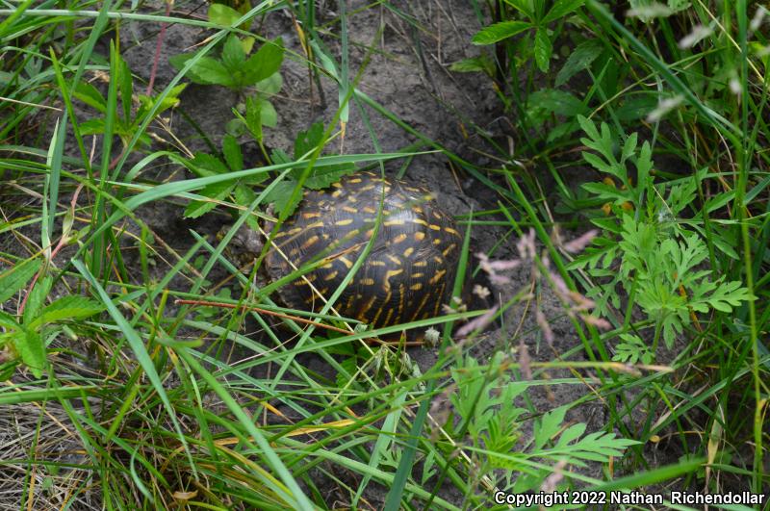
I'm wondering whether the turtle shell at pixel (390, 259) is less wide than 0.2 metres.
yes
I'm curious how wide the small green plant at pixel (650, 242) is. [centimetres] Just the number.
9.4
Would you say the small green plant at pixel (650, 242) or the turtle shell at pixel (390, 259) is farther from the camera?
turtle shell
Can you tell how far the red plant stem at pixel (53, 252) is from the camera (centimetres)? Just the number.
56.8
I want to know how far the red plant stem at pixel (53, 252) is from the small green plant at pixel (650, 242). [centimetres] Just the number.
32.8
